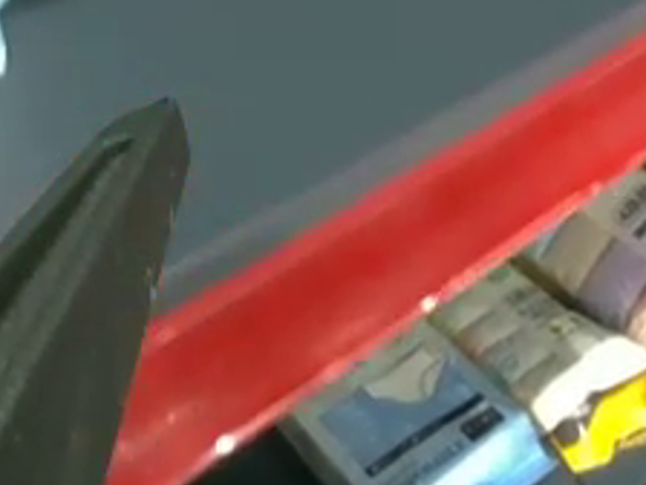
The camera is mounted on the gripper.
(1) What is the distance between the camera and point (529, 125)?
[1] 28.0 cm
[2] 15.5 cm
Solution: 1
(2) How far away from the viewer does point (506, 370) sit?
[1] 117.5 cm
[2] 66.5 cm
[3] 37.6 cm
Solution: 2
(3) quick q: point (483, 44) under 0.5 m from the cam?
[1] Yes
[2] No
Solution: 1
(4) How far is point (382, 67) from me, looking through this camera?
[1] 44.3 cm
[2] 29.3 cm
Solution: 2
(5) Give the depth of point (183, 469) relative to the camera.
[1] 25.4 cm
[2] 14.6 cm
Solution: 1
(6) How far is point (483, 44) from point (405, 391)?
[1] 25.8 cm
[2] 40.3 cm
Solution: 2
